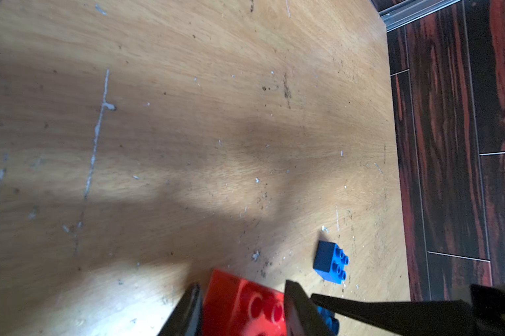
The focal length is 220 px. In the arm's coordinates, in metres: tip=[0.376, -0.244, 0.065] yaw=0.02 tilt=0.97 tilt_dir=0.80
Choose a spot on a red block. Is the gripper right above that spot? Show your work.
Red block: pixel (244, 334)
Spot straight below the gripper: (239, 292)
Gap right in the image ≈ -0.003 m
Gap up in the image ≈ -0.013 m
Image right, in the arm's axes = (cos(yaw), sin(yaw)) = (cos(0.02), sin(0.02)) = (1.000, 0.020)
Image up, in the arm's axes = (-sin(yaw), cos(yaw)) = (-0.020, 1.000)
Move = gap right × image right + gap up × image up = -0.003 × (1.000, 0.020) + (-0.013) × (-0.020, 1.000) = (-0.003, -0.013) m
Target = tip + move = (0.376, -0.244) + (-0.003, -0.013) = (0.373, -0.257) m
Distance to move = √((-0.003)² + (-0.013)²) = 0.013 m
Lined up (within 0.02 m)? 0.013 < 0.02, so yes
